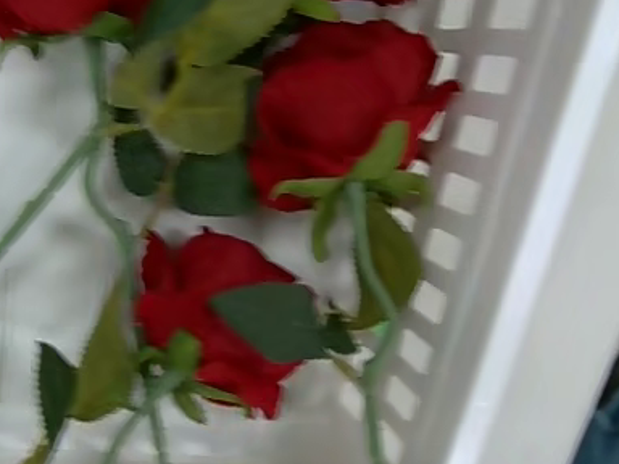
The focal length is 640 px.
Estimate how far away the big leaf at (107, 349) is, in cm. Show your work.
Physical size ≈ 2.0 cm
Endpoints: (85, 346), (131, 354)
Apparent size = √((131 - 85)² + (354 - 346)²) = 47 px
Depth = focal length · physical size / apparent size = 640 · 2.0 / 47 = 27.2 cm
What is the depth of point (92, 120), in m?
0.285
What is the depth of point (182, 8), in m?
0.212
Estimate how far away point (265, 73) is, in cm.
24.8
